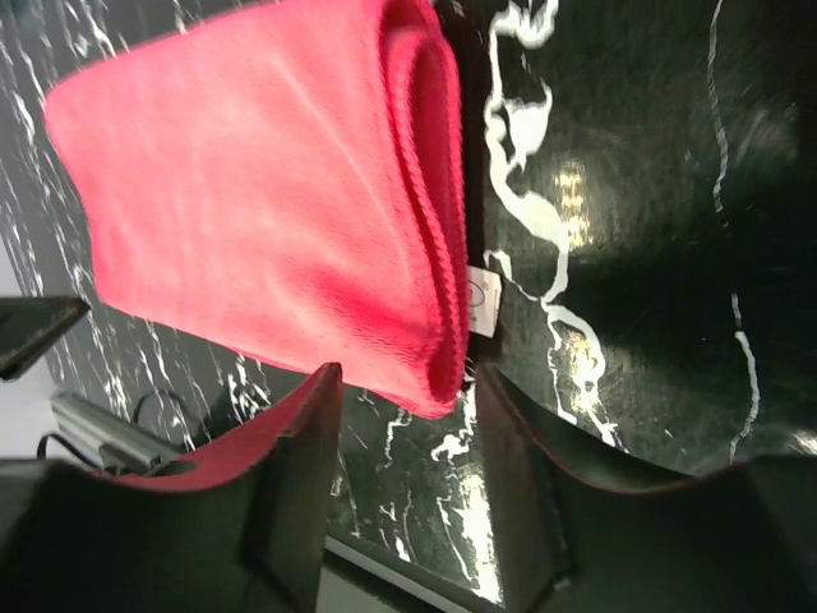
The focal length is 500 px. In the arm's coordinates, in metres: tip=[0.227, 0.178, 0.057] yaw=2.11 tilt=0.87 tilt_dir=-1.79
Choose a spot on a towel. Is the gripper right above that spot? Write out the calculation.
Towel: pixel (262, 160)
Where the gripper would land: (492, 333)
Error right in the picture ~ -0.100 m
Error up in the picture ~ 0.061 m
Picture right, in the arm's axes = (cos(yaw), sin(yaw)) = (cos(2.11), sin(2.11)) = (-0.513, 0.858)
Picture up, in the arm's axes = (-sin(yaw), cos(yaw)) = (-0.858, -0.513)
Move = error right * picture right + error up * picture up = -0.100 * (-0.513, 0.858) + 0.061 * (-0.858, -0.513) = (-0.001, -0.117) m
Goal = tip + move = (0.227, 0.178) + (-0.001, -0.117) = (0.226, 0.061) m
Distance to move = sqrt((-0.001)**2 + (-0.117)**2) = 0.117 m
Lined up (within 0.02 m)? 0.117 >= 0.02, so no
